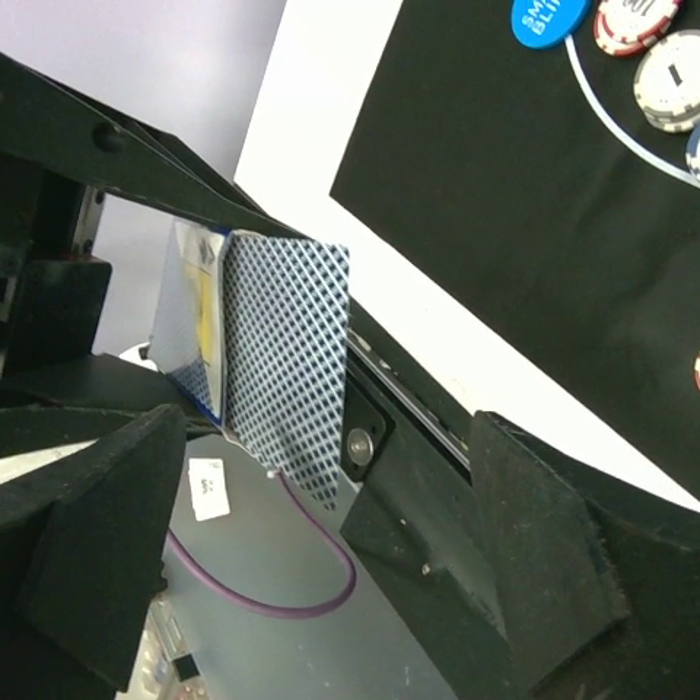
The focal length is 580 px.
Is less or more of the red-edged chip at (648, 25) found on the photo's left half than on its right half?
Answer:
Less.
Suppose the picture were reflected as in a mirror. Where would the red-edged chip at (648, 25) sit relative to the gripper, right or left?
Answer:
Left.
